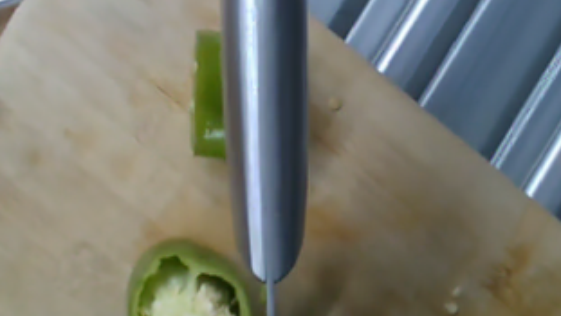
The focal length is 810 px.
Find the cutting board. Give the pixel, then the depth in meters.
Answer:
(47, 181), 0.291 meters

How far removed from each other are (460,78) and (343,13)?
0.054 meters

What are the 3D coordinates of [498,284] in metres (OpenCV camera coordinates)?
(0.082, 0.048, 0.309)

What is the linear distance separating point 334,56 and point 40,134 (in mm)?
110

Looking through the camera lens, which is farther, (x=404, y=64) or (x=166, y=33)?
(x=404, y=64)

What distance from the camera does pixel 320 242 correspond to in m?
0.301

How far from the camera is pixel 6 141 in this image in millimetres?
290

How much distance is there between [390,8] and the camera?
325 mm

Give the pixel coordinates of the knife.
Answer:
[262, 35]

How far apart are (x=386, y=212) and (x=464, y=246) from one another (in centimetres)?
3.2

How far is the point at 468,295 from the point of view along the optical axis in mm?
306

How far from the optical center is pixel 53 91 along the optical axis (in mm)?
292

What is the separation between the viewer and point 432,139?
30.7cm

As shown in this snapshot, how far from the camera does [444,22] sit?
32.7 centimetres

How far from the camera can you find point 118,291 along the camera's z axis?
0.294 metres

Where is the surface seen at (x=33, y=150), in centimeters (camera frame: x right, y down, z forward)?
(-8.8, -0.3, 29.1)

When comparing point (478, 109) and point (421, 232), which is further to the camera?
point (478, 109)

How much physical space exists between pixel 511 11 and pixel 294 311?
149mm
